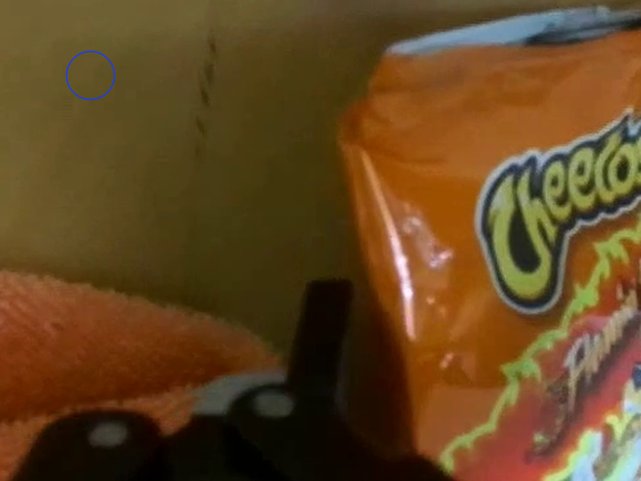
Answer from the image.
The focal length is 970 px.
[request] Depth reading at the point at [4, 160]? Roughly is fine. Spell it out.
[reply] sixteen centimetres
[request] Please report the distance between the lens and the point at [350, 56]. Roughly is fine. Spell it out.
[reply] eighteen centimetres
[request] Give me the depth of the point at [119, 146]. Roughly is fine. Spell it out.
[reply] sixteen centimetres
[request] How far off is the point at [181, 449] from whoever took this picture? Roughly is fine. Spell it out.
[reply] twelve centimetres
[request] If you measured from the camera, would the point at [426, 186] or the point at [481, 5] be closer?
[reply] the point at [426, 186]
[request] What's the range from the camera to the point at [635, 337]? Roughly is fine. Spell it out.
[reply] eighteen centimetres
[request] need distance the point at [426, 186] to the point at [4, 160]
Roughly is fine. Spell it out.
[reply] seven centimetres
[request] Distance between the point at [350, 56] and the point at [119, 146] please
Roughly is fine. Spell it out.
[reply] four centimetres
